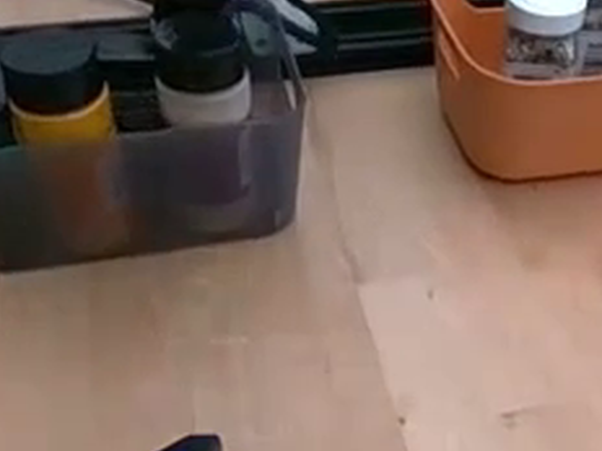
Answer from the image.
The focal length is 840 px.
If you measured straight from the surface at (424, 247) to the surface at (317, 55) with a ruler, what would you get? (Unit: cm) Number only.
19.6
What's the distance between the surface at (395, 273) and the surface at (455, 400)? (Unit: cm) Number only.
9.1
From where this photo was taken, how far away is the surface at (413, 237)? (Unit: cm) Number only.
48.4
please estimate depth for the surface at (317, 55)
(Unit: cm) Number only.
61.2
Next, the distance between the surface at (125, 364) and the surface at (413, 237). (Unit: cm) Number only.
17.5
